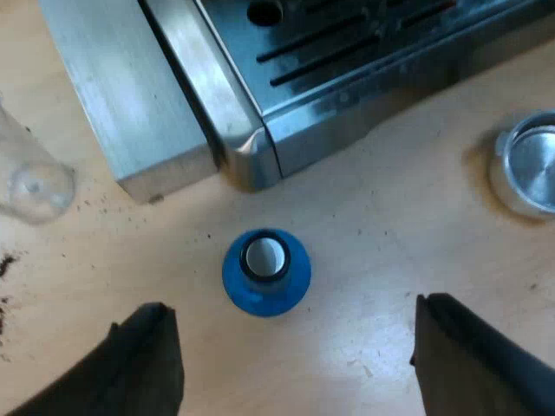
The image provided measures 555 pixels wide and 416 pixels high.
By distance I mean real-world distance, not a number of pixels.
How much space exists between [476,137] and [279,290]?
0.528ft

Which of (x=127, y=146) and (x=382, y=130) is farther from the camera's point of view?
(x=382, y=130)

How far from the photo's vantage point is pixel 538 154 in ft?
1.027

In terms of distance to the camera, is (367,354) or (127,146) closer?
(127,146)

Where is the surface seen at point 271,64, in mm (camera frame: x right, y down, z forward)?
(-7, -83, 278)

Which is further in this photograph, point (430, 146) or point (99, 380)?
point (430, 146)

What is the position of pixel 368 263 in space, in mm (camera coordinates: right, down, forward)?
(50, 25, 312)

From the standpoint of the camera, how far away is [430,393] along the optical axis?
11.1 centimetres

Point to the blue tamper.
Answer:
(266, 270)

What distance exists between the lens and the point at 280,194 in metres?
0.320

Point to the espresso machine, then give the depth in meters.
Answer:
[347, 78], 0.278 meters

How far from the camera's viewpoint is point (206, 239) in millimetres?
313

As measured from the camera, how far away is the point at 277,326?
302mm

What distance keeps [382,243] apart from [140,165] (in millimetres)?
146

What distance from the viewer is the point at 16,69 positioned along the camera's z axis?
336 mm

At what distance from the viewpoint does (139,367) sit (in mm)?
92

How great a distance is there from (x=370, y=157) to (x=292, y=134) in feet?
0.240

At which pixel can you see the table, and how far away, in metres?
[391,234], 0.316 metres

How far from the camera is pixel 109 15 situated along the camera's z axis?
0.290m

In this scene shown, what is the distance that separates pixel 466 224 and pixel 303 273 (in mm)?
106
